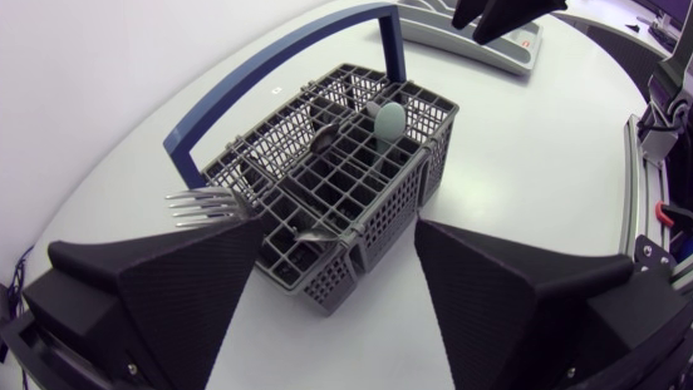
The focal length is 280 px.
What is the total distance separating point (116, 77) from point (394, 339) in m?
0.696

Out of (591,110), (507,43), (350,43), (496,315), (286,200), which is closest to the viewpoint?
(496,315)

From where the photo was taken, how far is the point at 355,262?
245mm

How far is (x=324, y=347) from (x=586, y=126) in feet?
1.693

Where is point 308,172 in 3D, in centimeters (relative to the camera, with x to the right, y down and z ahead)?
(-3.0, -1.7, 22.0)

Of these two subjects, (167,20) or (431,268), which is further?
(167,20)

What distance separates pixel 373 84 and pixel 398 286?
0.207m

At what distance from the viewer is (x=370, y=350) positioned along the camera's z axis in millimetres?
246

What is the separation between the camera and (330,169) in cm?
22.5

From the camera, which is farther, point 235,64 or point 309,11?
point 309,11

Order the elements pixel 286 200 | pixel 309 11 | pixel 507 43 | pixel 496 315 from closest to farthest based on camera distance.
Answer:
pixel 496 315
pixel 286 200
pixel 507 43
pixel 309 11

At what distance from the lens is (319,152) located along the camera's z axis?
0.746 feet

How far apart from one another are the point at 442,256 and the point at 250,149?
21.4 centimetres

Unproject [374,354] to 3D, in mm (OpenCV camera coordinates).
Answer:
(26, 155, 243)

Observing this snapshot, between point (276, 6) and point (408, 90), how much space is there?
0.634 m

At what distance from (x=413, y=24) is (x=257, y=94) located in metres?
0.340

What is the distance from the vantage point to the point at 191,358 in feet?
0.193

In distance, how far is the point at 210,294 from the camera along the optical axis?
0.070 metres

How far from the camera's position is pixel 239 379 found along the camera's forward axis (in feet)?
0.781

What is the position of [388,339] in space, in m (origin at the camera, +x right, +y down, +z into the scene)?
(0.040, 0.142, 0.250)

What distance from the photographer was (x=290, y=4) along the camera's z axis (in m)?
0.686

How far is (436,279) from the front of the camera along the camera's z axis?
0.289 feet

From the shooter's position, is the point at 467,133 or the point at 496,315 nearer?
the point at 496,315
